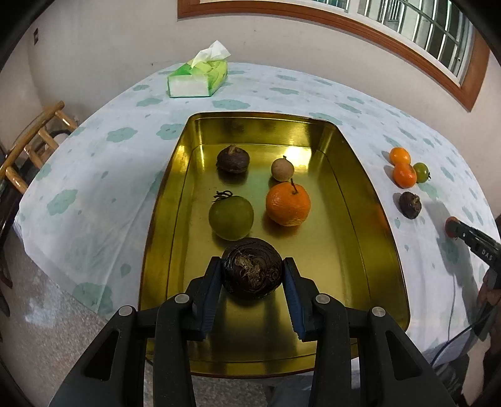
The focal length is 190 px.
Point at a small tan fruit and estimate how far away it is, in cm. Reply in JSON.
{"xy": [282, 169], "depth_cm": 19.3}
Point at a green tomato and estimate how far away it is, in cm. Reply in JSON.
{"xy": [231, 217], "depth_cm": 14.3}
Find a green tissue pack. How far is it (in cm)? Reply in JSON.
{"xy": [198, 78], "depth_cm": 29.5}
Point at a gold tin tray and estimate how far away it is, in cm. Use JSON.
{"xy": [360, 175], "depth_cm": 16.3}
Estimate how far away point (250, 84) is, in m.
0.383
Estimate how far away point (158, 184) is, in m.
0.196
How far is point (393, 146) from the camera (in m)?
0.293
